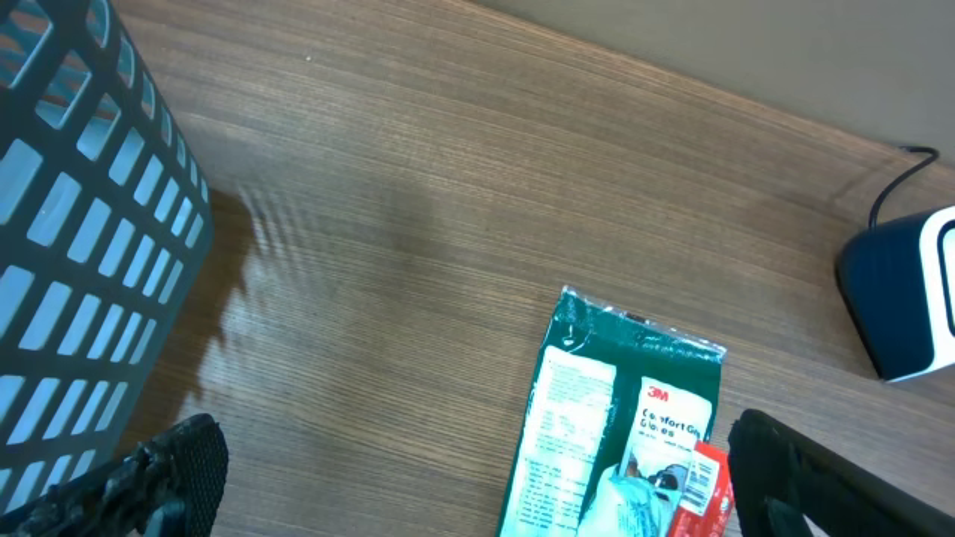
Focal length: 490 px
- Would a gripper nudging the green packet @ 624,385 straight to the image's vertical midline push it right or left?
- left
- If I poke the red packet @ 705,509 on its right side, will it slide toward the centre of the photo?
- yes
